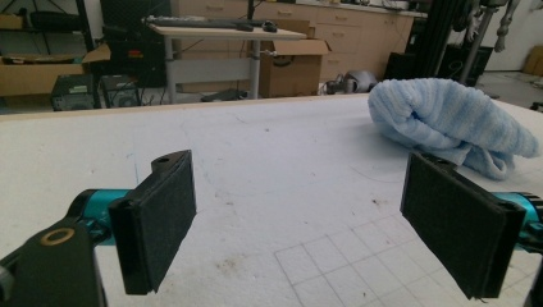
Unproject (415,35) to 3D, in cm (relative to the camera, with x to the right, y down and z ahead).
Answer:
(162.3, -133.9, 311.7)

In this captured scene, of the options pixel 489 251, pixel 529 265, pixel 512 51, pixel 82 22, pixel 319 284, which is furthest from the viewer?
pixel 512 51

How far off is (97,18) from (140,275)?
2.814 metres

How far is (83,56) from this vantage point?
2.306 meters

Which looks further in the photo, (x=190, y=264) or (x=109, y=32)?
(x=109, y=32)

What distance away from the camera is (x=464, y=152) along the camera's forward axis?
0.279 m

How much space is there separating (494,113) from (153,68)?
101.60 inches

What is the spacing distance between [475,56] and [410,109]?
3.564 m

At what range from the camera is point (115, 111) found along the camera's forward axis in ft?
1.151

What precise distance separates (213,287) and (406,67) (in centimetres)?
304.1

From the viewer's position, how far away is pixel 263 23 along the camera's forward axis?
1.608 m

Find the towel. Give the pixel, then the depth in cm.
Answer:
(450,124), 27.1 cm

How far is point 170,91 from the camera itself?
1768mm

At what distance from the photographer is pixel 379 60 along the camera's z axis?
313.6 cm

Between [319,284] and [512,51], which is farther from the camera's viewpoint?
[512,51]

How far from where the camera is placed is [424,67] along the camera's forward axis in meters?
1.453

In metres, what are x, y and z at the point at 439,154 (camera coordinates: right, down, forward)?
(0.174, 0.001, 0.287)

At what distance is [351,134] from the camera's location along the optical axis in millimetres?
343
